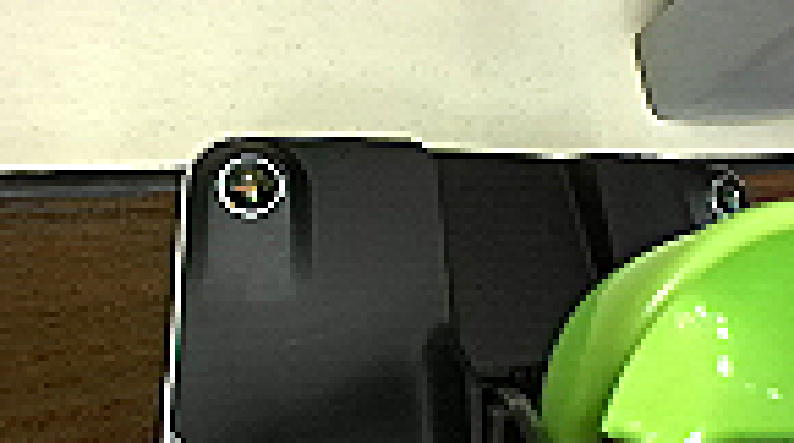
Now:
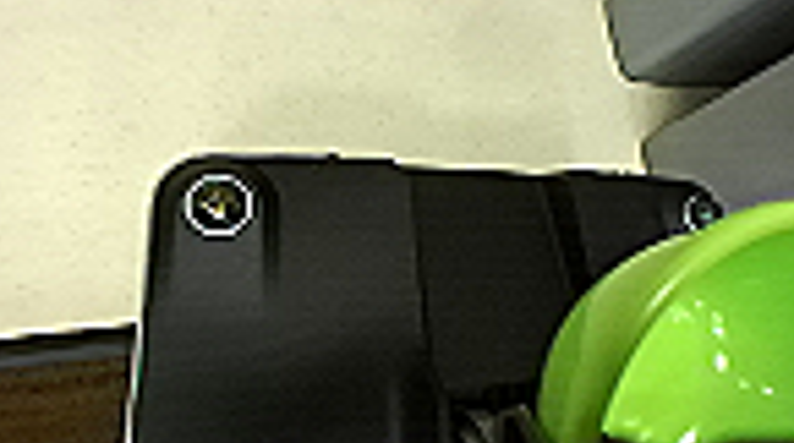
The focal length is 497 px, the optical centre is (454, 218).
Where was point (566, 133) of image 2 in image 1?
[588, 124]
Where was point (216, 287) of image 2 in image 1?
[249, 266]
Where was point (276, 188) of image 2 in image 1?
[306, 171]
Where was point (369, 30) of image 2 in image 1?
[391, 22]
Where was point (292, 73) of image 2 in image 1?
[317, 66]
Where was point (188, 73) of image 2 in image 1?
[217, 66]
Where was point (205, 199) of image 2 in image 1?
[237, 181]
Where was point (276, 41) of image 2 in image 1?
[301, 34]
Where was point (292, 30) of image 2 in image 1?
[317, 23]
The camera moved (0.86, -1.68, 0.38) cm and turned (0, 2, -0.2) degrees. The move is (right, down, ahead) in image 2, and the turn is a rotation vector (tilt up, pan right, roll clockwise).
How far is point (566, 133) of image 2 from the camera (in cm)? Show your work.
Same point in image 1: (588, 124)
Lens distortion: small
Corrected for the turn = (588, 124) rotated by (0, -2, 0.2) degrees = (570, 125)
Parallax in y = 125 - 133 = -8 px, too small to triangulate
Depth ≈ 95.8 cm
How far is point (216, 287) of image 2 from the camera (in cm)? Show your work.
Same point in image 1: (249, 266)
Lens distortion: small
Corrected for the turn = (249, 266) rotated by (0, -2, 0.2) degrees = (228, 266)
Parallax in y = 266 - 287 = -21 px
Pixels from centre = 266 - 218 = 48 px
Depth = (focal length × move down - pixels from centre × move ahead) / parallax = (497 × (-1.68) - 48 × 0.38) / (-21) = (-834.96 - 18.24) / (-21) = -853.2 / (-21) = 40.6 cm
